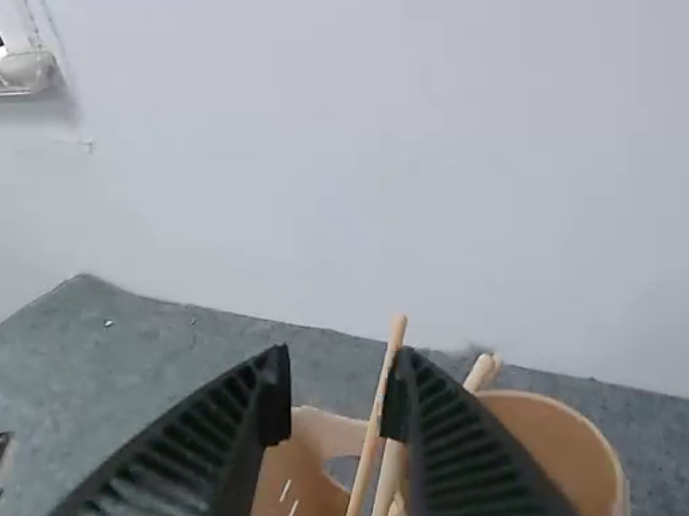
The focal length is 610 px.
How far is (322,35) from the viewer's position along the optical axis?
434mm

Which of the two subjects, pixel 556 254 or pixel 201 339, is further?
pixel 201 339

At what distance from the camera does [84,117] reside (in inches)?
23.22

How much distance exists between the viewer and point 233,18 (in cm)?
45.7

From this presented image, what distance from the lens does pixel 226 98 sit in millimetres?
505

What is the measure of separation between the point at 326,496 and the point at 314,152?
279mm

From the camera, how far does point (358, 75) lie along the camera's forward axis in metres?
0.440

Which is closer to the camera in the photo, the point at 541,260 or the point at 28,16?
the point at 541,260

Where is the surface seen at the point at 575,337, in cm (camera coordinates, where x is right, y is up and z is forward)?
(18.4, -6.4, 48.8)

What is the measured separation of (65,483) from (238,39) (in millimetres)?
378

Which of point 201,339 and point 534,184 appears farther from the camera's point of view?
point 201,339

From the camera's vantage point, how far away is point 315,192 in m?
0.522

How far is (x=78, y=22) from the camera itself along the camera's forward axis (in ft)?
1.721

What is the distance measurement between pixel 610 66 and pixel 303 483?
29.5 centimetres

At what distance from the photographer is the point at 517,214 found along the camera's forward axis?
45.0 cm

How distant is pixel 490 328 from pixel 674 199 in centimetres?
18.2

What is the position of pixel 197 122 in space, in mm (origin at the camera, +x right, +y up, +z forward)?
(-130, 120, 533)

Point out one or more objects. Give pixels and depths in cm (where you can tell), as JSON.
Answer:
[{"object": "upright chopstick", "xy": [370, 442]}, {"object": "white wall", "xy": [404, 122], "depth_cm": 44.6}]
